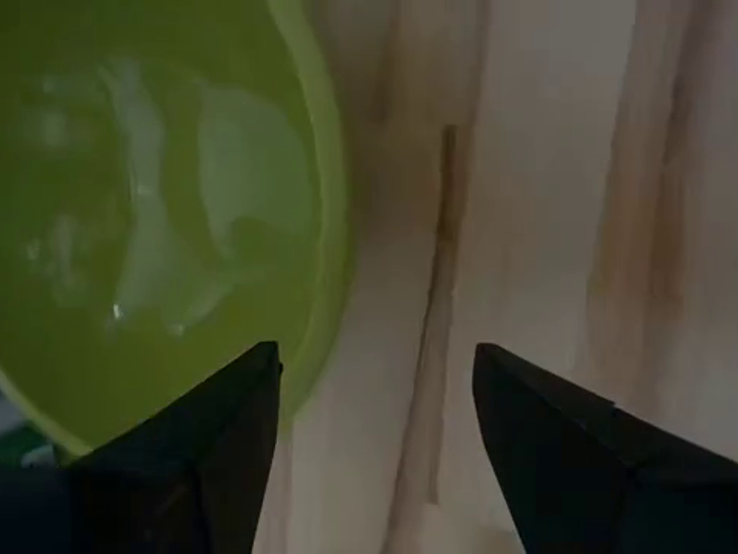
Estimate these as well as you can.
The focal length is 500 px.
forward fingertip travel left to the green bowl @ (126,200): 11.7 centimetres.
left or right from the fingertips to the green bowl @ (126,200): Left.
